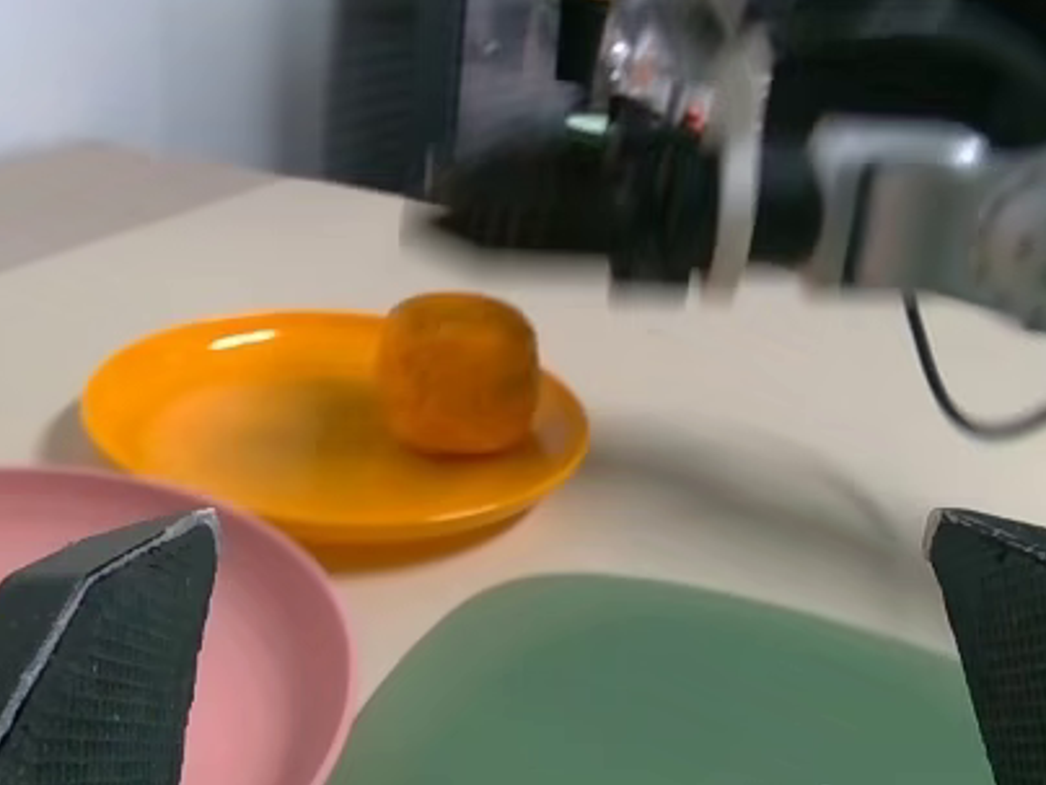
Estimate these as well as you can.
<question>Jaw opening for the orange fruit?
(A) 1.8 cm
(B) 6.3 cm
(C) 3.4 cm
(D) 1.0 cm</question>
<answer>B</answer>
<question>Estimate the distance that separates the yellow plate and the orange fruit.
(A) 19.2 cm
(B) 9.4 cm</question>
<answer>B</answer>
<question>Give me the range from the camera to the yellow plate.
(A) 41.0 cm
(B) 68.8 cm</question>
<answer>A</answer>
